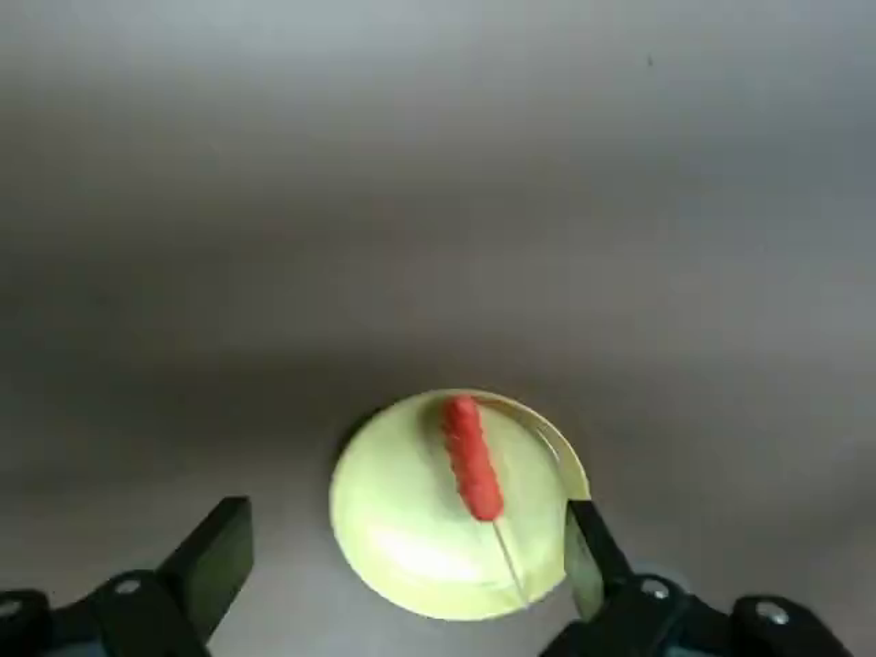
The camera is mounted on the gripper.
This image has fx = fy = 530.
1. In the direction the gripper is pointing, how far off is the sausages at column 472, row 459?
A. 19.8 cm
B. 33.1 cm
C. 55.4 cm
A
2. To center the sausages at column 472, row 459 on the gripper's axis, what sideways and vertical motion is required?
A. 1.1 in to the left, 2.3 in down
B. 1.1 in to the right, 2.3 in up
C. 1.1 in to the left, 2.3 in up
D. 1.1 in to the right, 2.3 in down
D
